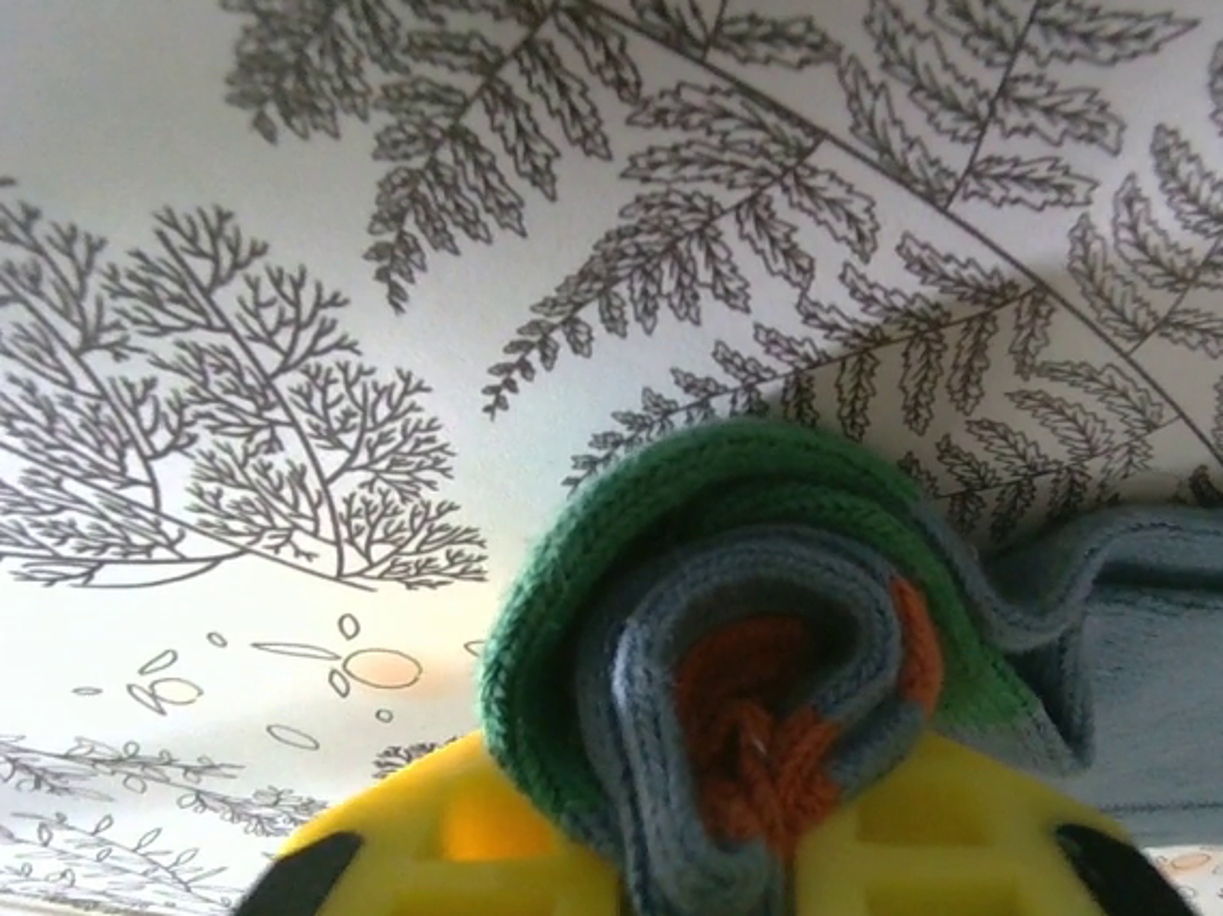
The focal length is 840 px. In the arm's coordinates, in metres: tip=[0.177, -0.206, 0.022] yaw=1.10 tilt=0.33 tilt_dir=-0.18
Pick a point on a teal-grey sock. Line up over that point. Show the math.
Teal-grey sock: at (644, 642)
Going straight down, the gripper lands at: (699, 645)
Error right in the image: about -0.006 m
Error up in the image: about 0.032 m
Image right, in the arm's axes = (cos(yaw), sin(yaw)) = (cos(1.10), sin(1.10)) = (0.454, 0.891)
Image up, in the arm's axes = (-sin(yaw), cos(yaw)) = (-0.891, 0.454)
Move = error right * image right + error up * image up = -0.006 * (0.454, 0.891) + 0.032 * (-0.891, 0.454) = (-0.031, 0.009) m
New position = tip + move = (0.177, -0.206) + (-0.031, 0.009) = (0.146, -0.197) m
Distance to move = sqrt((-0.031)^2 + 0.009^2) = 0.032 m
Lined up before moving (within 0.02 m)? 0.032 >= 0.02, so no
